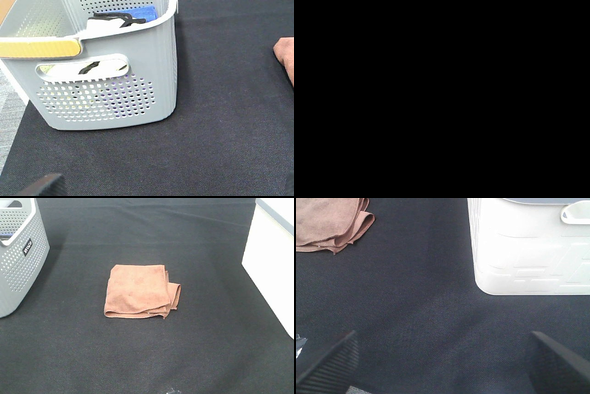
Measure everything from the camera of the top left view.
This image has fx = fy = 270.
Relative move from jaws to the yellow grip at pixel (41, 47)? Answer in a sentence.
Answer: Getting the fingertips onto the yellow grip at pixel (41, 47) requires moving 15.3 cm to the left, 3.9 cm up and 23.0 cm forward.
